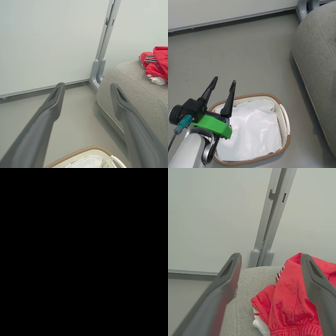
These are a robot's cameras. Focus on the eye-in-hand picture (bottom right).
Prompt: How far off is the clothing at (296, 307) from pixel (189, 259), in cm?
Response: Roughly 62.7 centimeters

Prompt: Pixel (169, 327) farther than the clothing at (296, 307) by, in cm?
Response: Roughly 39.1 centimeters

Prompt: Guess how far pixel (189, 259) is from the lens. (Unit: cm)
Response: Roughly 71.1 centimeters

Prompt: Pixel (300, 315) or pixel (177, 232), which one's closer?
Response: Pixel (300, 315)

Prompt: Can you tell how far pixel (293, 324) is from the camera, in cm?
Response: Roughly 18.6 centimeters

